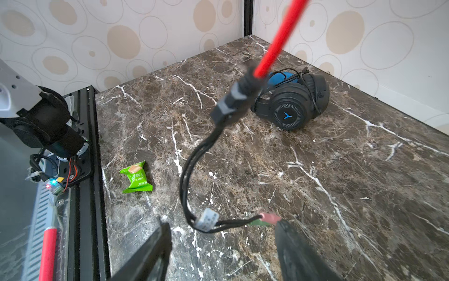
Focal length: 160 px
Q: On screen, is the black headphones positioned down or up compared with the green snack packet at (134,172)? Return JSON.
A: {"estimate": "up"}
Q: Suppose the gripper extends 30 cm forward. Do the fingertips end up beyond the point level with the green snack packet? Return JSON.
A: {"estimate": true}
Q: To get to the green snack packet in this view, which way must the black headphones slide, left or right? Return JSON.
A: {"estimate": "left"}
